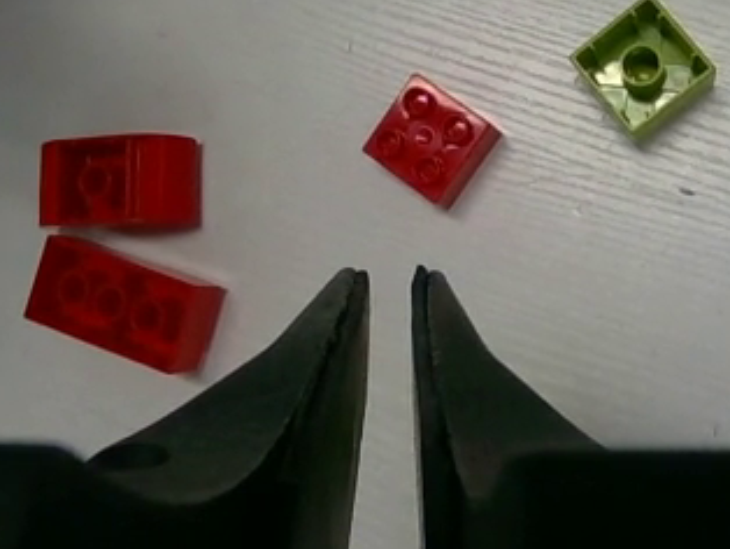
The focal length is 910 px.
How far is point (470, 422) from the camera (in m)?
0.086
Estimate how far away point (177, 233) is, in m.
0.338
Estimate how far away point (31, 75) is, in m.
0.365
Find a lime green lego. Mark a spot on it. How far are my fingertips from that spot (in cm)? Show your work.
Where the fingertips would meet: at (389, 292), depth ~ 14.9 cm
Lime green lego: at (647, 70), depth ~ 29.1 cm
Forward = object depth - fingertip depth = 29.1 - 14.9 = 14.2 cm
Right of the fingertips ~ 7.6 cm
Down from the fingertips ~ -5.5 cm
Straight-line distance = sqrt(forward**2 + right**2 + down**2) = sqrt(14.2**2 + 7.6**2 + (-5.5)**2) = 17.0 cm
